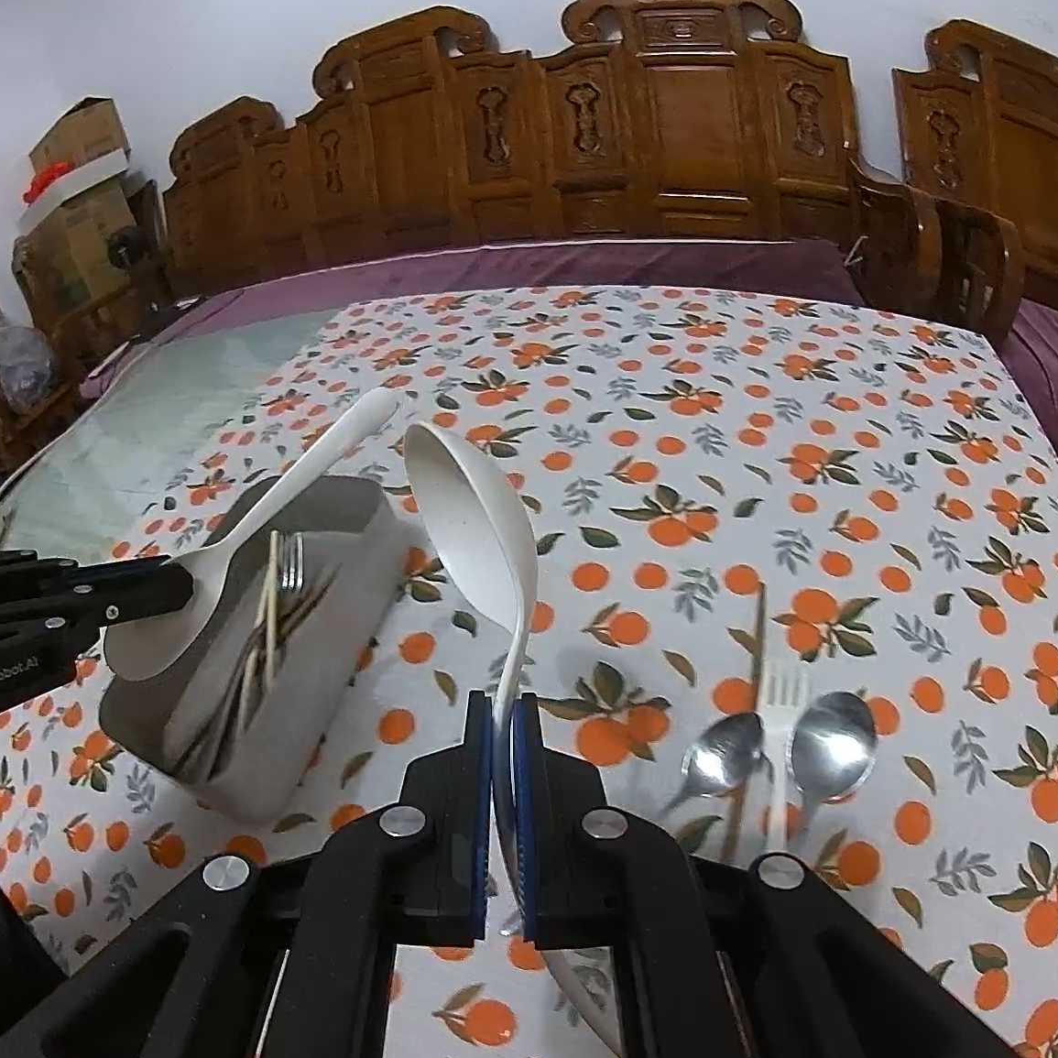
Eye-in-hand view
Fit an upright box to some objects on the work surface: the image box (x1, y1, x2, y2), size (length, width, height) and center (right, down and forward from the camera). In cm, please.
metal spoon: [790, 692, 878, 829], [4.5, 4.3, 2.1], [13.9, 9.6, 21.4] cm
metal spoon: [659, 712, 766, 820], [5.0, 3.0, 1.8], [8.1, 10.1, 22.5] cm

